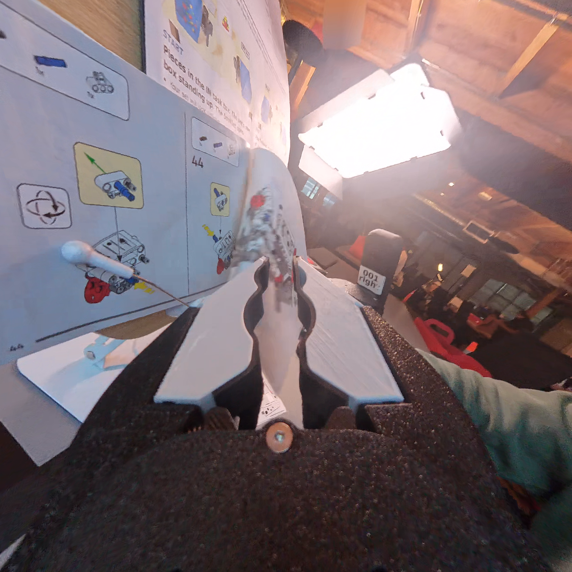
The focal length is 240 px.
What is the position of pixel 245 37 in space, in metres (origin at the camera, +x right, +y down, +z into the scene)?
(-0.035, -0.213, 0.205)

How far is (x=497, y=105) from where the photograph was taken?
9.759 feet

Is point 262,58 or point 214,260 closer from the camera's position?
point 214,260

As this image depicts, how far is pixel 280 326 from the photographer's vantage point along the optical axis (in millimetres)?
181

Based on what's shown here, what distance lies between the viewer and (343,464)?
0.048 metres

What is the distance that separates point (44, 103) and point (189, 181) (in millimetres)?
75

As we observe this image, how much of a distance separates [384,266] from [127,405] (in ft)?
0.976

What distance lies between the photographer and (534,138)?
297.4 centimetres

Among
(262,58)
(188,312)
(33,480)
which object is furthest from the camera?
(262,58)

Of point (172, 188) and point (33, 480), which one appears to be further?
point (33, 480)

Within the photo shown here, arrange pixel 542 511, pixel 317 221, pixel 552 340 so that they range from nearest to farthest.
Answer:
pixel 542 511
pixel 317 221
pixel 552 340

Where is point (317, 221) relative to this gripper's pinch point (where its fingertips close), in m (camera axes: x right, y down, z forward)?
(0.122, -0.235, 0.781)

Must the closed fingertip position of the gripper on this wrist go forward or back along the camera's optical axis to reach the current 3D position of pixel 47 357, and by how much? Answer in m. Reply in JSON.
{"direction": "forward", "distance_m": 0.095}

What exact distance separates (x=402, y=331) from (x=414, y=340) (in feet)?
0.201

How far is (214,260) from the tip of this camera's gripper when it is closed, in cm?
7.4

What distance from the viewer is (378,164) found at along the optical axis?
2.000ft

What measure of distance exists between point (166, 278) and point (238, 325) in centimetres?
9.0

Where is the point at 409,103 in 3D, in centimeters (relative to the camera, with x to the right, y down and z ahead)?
(21.8, -32.2, 42.4)

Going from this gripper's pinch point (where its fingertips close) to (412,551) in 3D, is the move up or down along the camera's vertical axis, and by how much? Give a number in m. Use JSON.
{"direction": "down", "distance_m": 0.057}

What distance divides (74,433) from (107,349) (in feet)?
0.243

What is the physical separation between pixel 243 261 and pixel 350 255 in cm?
315.7

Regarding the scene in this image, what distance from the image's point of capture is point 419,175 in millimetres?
565

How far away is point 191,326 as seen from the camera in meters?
0.087

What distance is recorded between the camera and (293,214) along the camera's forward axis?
9.10 inches

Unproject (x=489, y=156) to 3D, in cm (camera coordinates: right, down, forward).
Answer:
(284.5, -181.0, 334.8)

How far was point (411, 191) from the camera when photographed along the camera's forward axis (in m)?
0.587

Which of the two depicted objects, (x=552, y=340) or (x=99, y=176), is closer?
(x=99, y=176)
